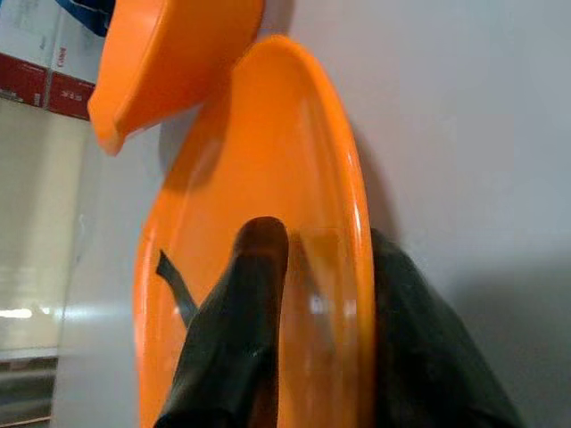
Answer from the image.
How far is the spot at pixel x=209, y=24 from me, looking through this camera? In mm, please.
144 millimeters

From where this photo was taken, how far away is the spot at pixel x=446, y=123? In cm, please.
8.8 centimeters

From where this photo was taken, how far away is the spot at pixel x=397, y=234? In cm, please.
9.1 centimeters

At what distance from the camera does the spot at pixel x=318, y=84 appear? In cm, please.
10.4 centimeters

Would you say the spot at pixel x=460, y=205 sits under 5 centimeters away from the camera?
no

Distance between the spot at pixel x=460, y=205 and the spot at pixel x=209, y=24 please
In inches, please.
4.7 inches

